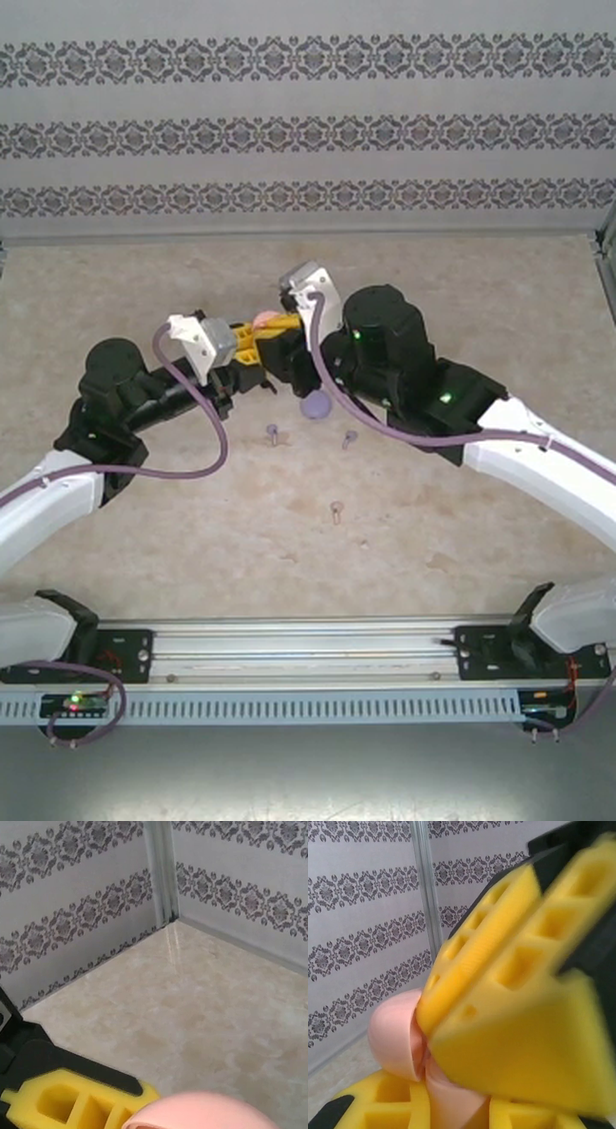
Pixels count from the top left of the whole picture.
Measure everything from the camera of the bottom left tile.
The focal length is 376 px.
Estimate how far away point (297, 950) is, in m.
0.644
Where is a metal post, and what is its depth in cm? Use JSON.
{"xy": [158, 854], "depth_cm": 75.2}
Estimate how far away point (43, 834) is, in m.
0.602
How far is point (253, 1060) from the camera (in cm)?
50.5
